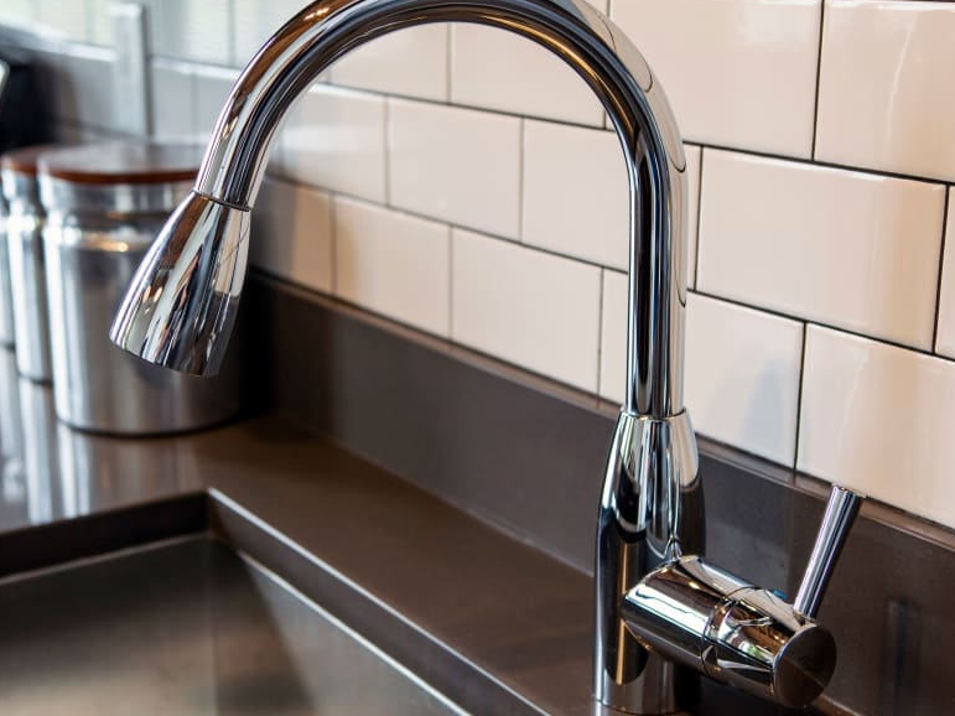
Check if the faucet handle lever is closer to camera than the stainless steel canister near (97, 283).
Yes.

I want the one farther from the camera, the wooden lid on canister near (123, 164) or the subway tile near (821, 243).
The wooden lid on canister.

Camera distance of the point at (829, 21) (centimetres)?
97.3 cm.

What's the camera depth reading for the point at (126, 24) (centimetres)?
159.1 cm.

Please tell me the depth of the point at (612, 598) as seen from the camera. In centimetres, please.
100.0 cm.

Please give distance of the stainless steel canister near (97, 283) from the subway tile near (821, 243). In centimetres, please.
54.8 cm.

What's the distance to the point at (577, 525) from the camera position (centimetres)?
117.0 cm.

